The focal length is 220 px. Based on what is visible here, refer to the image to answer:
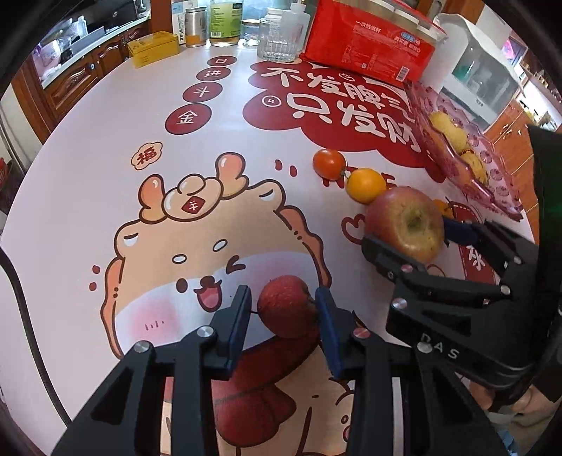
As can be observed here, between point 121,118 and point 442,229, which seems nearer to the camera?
point 442,229

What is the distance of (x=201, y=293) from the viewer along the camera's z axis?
0.136 meters

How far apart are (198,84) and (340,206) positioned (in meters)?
0.267

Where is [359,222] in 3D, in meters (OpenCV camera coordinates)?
(0.069, -0.013, 0.178)

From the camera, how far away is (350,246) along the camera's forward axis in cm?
16.7

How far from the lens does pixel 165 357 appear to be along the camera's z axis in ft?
0.207

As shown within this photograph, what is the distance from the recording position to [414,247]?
12.2 centimetres

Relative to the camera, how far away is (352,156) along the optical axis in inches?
8.31

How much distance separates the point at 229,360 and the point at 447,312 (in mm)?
93

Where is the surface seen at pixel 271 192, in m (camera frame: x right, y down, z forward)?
(-0.007, -0.037, 0.176)

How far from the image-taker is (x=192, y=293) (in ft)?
0.444

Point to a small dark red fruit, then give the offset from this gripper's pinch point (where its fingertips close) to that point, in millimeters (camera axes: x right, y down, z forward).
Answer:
(285, 309), offset (3, -2, -35)

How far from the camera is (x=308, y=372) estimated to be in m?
0.125

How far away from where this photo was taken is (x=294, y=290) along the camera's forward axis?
0.327ft

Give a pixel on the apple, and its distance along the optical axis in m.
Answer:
[405, 222], 0.125 m

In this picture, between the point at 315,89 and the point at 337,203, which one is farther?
the point at 315,89

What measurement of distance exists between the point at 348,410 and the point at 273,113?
0.300 m

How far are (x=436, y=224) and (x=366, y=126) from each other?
0.187m

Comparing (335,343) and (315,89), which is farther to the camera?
(315,89)
